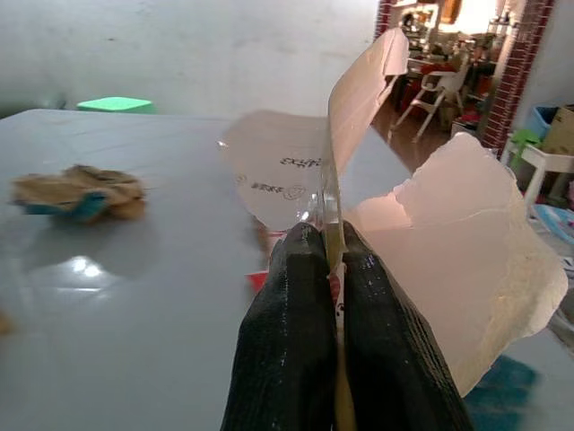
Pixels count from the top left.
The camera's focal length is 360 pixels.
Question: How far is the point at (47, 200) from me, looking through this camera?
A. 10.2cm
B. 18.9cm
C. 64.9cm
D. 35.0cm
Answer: D. 35.0cm

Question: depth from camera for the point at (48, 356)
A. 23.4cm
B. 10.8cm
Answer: A. 23.4cm

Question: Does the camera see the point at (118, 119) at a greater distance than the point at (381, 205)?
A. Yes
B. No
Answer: A. Yes

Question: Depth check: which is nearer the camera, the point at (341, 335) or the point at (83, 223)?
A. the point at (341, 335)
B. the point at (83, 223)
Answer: A. the point at (341, 335)

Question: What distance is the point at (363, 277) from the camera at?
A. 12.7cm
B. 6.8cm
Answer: B. 6.8cm

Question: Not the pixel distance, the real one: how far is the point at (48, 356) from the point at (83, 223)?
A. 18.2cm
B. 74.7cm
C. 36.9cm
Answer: A. 18.2cm

